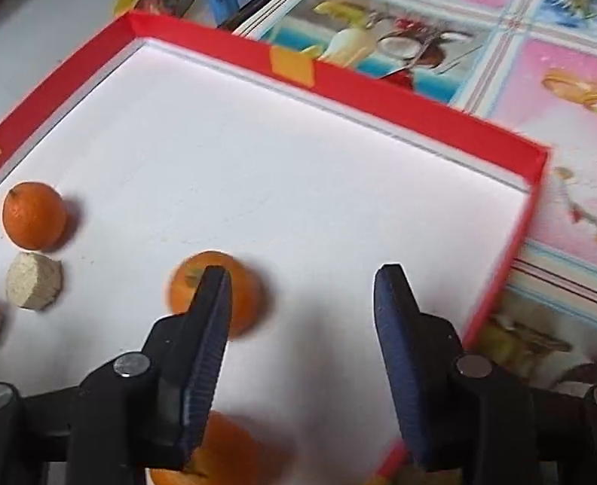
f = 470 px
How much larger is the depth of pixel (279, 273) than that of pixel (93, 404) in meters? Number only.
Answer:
0.110
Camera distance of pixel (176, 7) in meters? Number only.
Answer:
1.774
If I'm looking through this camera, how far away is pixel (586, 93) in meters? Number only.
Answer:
0.196
